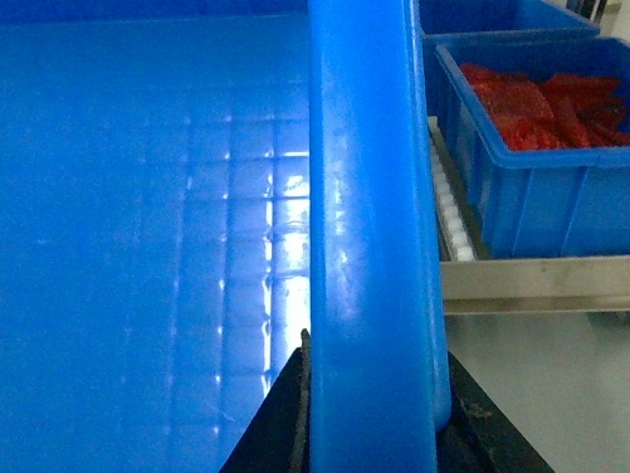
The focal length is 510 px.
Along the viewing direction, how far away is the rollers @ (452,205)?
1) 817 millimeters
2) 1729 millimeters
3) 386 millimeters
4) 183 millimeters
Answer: 1)
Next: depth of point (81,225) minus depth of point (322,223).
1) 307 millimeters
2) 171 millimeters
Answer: 2)
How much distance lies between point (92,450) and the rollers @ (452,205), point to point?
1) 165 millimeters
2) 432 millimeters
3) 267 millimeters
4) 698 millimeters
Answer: 4)
